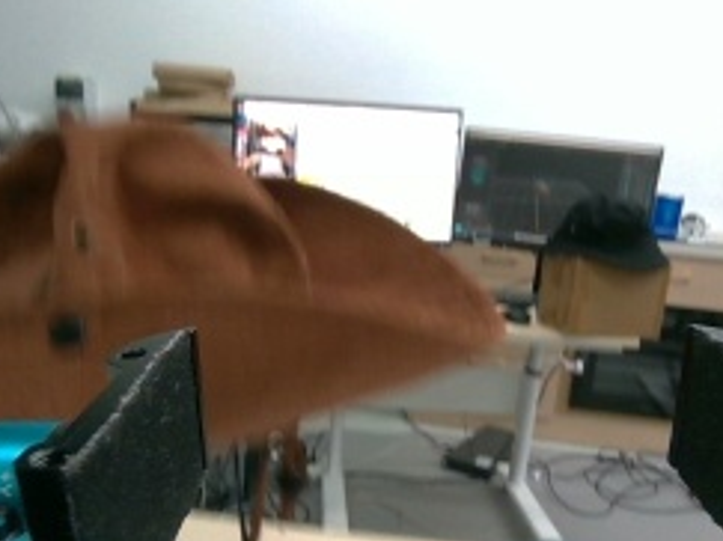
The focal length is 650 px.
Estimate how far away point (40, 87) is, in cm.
306.8
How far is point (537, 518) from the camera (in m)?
1.967
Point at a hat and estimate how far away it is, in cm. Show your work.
Position in the image: (602, 233)
Opposite edges: (604, 264), (618, 203)
Apparent size = sqrt((618 - 604)**2 + (264 - 203)**2) = 63 px
True size ~ 14.8 cm
Depth = focal length * true size / apparent size = 650 * 14.8 / 63 = 152.7 cm
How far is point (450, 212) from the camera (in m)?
1.809
